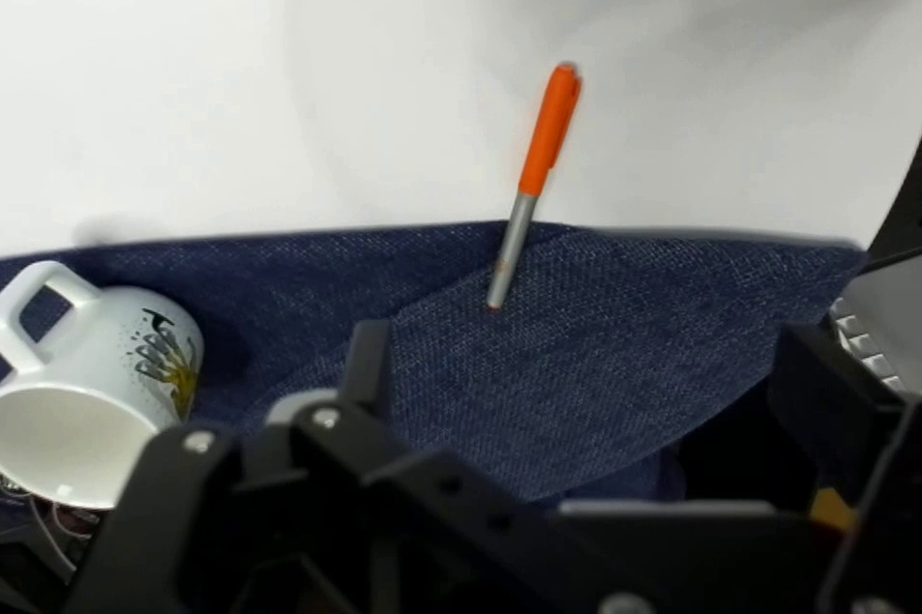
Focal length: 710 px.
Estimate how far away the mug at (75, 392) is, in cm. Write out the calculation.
Physical span ~ 11.1 cm
Edges: (43, 499), (107, 288)
Span in the image = sqrt((107 - 43)**2 + (499 - 288)**2) = 220 px
Depth = focal length * physical span / span in the image = 710 * 11.1 / 220 = 35.8 cm
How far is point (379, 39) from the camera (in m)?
0.315
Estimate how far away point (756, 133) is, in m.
0.345
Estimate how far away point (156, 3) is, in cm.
30.5
